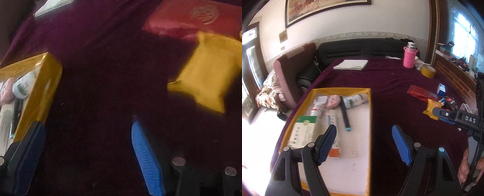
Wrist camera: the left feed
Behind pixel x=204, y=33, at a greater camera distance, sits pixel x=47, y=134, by 0.066 m.
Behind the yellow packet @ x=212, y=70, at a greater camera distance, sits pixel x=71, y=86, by 0.120 m.
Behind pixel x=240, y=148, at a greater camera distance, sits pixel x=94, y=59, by 0.146 m.
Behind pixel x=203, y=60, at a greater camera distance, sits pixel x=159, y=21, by 0.072 m.
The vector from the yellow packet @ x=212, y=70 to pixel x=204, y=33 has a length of 0.052 m.
